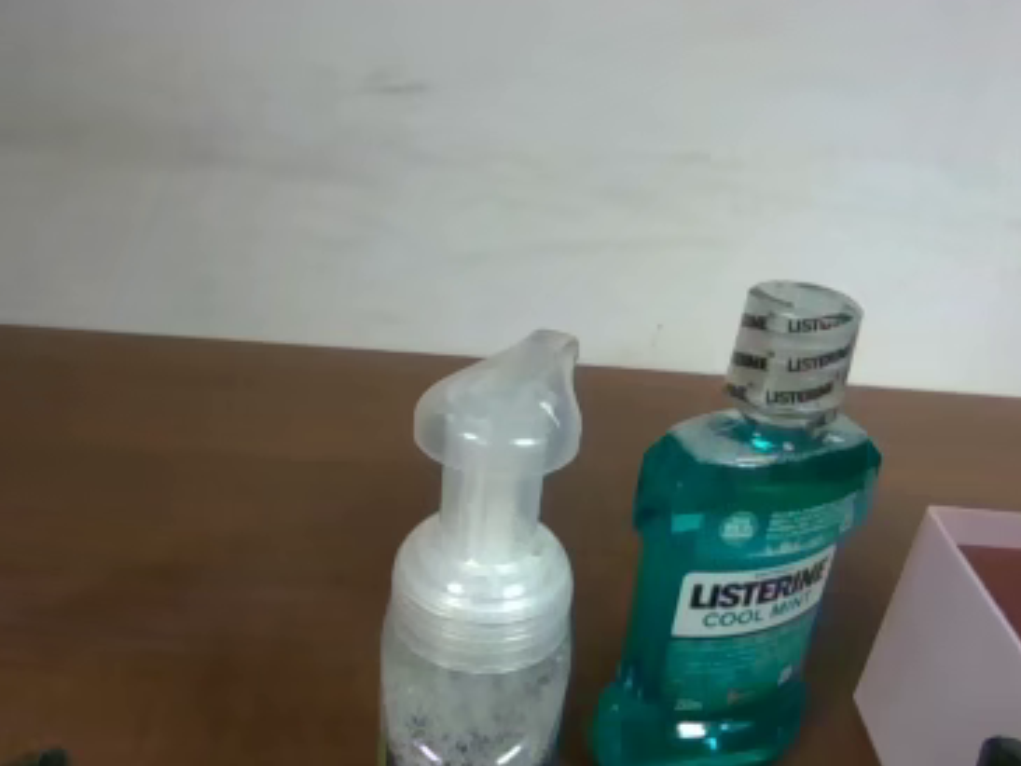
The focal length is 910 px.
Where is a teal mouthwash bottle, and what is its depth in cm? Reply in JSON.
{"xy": [759, 471], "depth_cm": 24.7}
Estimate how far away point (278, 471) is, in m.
0.475
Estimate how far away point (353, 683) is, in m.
0.347
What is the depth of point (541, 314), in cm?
61.3
